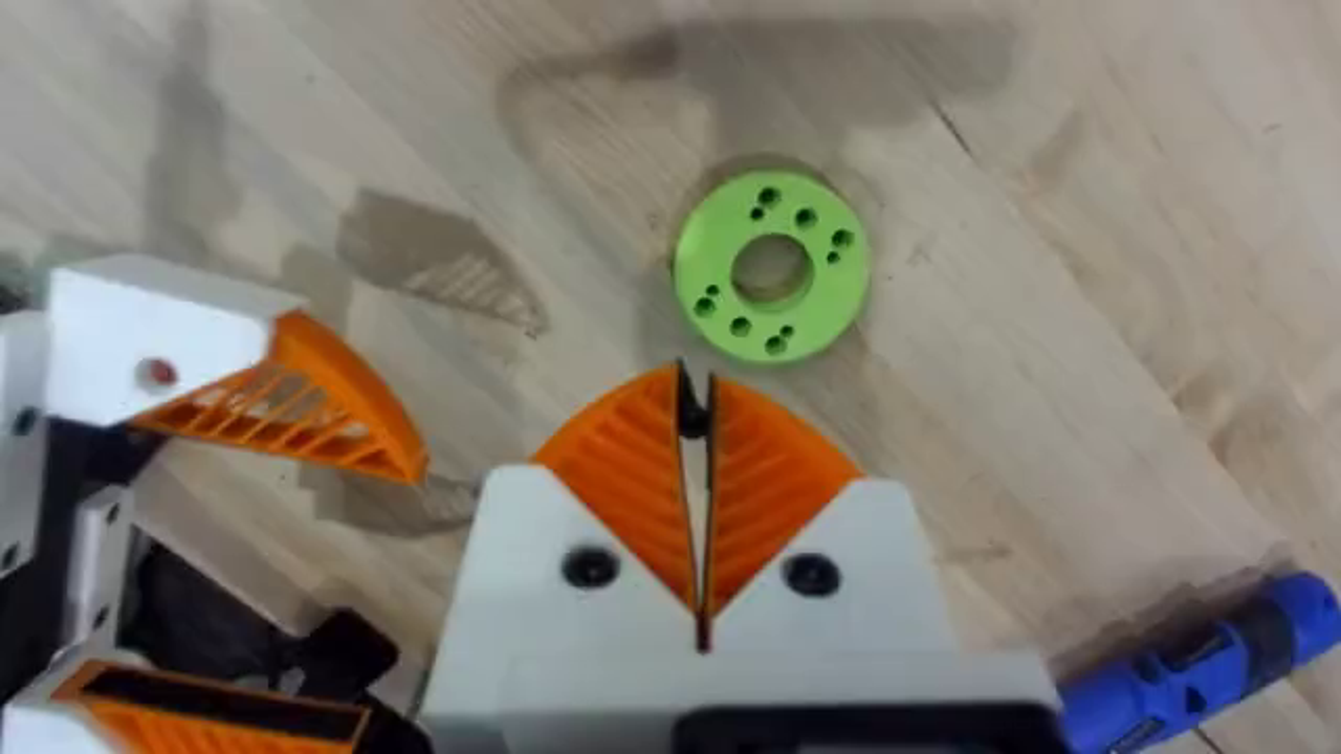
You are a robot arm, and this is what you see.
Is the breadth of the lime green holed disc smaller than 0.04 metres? no
